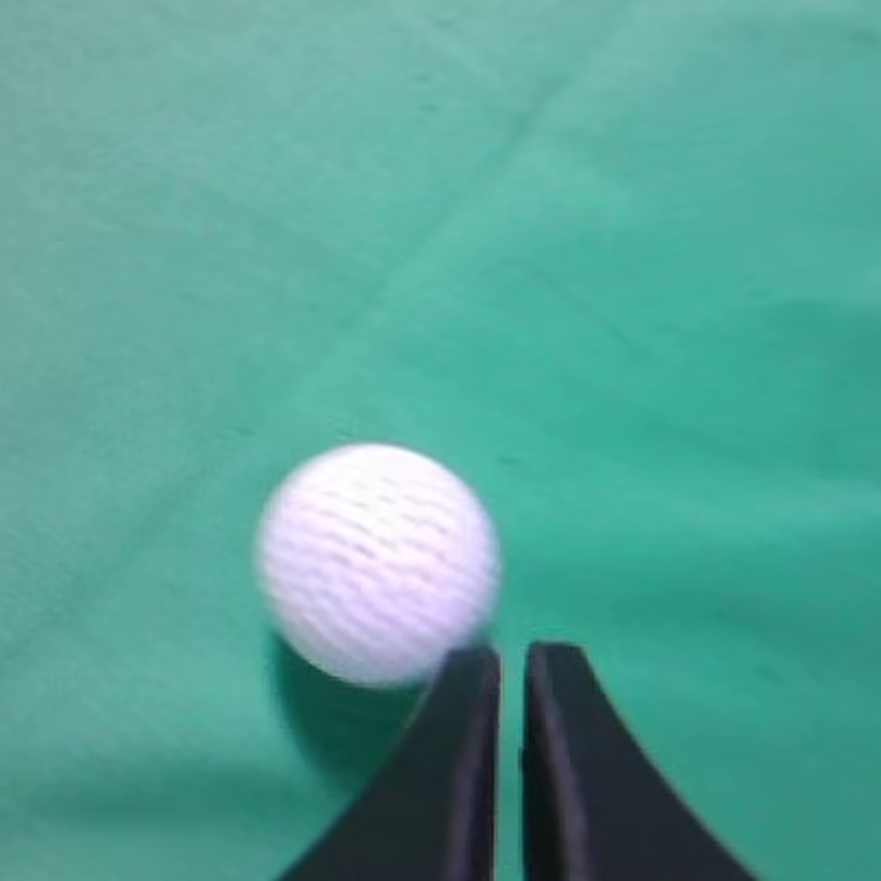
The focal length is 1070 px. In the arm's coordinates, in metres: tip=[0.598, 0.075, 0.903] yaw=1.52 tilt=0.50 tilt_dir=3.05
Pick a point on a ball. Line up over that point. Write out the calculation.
Ball: pixel (381, 562)
Going straight down, the gripper lands at: (502, 669)
Gap right in the image ≈ -0.020 m
Gap up in the image ≈ 0.019 m
Image right, in the arm's axes = (cos(yaw), sin(yaw)) = (cos(1.52), sin(1.52)) = (0.051, 0.999)
Image up, in the arm's axes = (-sin(yaw), cos(yaw)) = (-0.999, 0.051)
Move = gap right × image right + gap up × image up = -0.020 × (0.051, 0.999) + 0.019 × (-0.999, 0.051) = (-0.020, -0.019) m
Goal = tip + move = (0.598, 0.075) + (-0.020, -0.019) = (0.578, 0.056) m
Distance to move = √((-0.020)² + (-0.019)²) = 0.028 m
Lined up before the move (within 0.02 m)? 0.028 ≥ 0.02, so no
